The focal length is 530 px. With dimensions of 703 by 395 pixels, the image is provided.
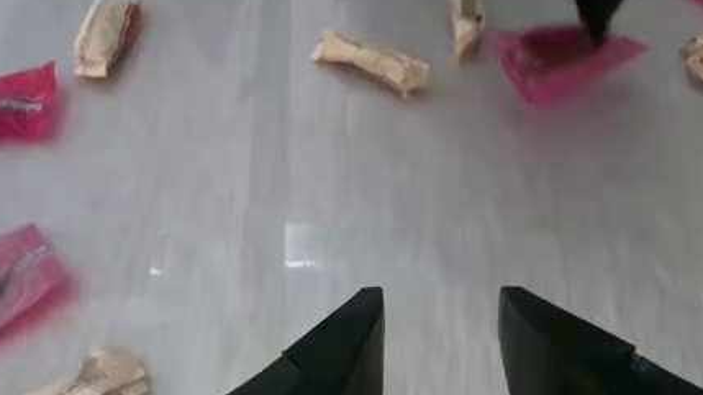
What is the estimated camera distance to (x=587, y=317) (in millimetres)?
257

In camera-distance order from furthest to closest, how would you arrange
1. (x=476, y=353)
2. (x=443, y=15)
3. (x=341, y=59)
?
(x=443, y=15)
(x=341, y=59)
(x=476, y=353)

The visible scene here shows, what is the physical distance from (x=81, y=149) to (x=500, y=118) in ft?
0.827

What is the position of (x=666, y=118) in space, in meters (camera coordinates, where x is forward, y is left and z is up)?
(0.332, -0.206, 0.052)

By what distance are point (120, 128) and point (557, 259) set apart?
26.5 centimetres

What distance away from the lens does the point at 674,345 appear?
0.248m

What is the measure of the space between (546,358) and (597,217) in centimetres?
23.9

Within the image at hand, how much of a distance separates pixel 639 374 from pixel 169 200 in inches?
10.81

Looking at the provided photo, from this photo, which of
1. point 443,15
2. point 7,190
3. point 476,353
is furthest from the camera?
point 443,15

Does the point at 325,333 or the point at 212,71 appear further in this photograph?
the point at 212,71

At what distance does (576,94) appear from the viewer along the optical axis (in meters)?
0.346

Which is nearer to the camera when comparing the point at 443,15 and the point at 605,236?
the point at 605,236

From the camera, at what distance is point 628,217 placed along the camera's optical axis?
0.955 feet

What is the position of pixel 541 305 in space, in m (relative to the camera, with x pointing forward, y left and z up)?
(0.091, -0.034, -0.019)

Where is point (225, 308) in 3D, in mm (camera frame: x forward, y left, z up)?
(265, 61, -55)

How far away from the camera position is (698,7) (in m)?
0.398

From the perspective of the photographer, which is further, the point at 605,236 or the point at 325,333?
the point at 605,236

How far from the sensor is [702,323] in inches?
9.97

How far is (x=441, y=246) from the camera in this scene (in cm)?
28.2

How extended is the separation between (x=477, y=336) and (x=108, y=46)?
0.289 metres

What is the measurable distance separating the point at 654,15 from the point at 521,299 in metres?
0.391

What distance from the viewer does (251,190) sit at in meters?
0.305

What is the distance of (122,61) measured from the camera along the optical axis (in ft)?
1.198
